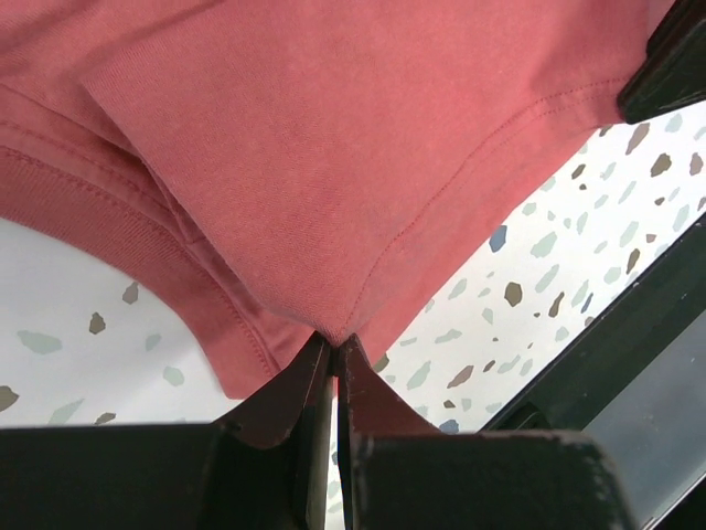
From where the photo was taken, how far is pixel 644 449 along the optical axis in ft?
1.567

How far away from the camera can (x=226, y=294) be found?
165 millimetres

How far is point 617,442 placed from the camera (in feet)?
1.408

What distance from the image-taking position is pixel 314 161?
0.142 meters

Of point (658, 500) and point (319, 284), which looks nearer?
point (319, 284)

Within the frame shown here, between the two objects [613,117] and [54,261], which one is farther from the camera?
[613,117]

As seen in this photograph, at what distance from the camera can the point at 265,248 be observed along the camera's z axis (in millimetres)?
138

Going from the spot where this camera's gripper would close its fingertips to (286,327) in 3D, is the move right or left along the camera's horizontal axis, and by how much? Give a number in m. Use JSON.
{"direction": "left", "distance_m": 0.023}

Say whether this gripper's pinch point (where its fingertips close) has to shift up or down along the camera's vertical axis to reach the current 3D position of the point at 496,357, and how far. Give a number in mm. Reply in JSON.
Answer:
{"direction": "down", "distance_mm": 33}

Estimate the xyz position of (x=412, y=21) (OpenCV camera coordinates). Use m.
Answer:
(0.018, -0.084, 0.146)

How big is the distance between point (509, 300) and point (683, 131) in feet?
0.503

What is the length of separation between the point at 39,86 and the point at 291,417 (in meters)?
0.112

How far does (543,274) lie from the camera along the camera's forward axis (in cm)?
26.3

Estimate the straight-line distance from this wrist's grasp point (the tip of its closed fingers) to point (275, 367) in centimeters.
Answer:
5.3

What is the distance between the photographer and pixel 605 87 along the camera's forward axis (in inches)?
7.23

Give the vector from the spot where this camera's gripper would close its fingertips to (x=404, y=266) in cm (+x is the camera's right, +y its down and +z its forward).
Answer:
(2.6, -2.5, 3.0)

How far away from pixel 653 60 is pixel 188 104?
0.553ft

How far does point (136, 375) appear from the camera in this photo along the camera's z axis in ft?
0.562

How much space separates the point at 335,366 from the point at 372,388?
25 millimetres

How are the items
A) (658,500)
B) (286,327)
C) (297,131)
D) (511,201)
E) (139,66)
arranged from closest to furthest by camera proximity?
(139,66), (297,131), (286,327), (511,201), (658,500)

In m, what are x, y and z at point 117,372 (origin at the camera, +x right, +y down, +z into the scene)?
(-0.095, 0.041, 0.167)

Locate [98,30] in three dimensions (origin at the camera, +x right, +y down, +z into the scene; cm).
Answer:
(-7.0, -6.4, 11.4)

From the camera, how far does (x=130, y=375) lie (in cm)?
17.0

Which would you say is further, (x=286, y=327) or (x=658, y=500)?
(x=658, y=500)

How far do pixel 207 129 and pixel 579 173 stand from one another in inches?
7.95

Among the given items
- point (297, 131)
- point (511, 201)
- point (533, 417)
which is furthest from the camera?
point (533, 417)

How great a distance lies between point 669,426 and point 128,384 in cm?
55.4
